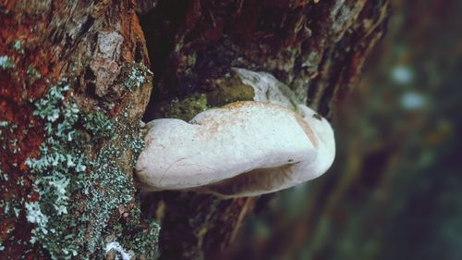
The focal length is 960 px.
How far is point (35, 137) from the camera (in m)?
0.630
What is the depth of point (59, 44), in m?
0.627
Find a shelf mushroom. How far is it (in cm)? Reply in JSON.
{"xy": [237, 150], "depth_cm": 66.4}
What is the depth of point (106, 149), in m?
0.668
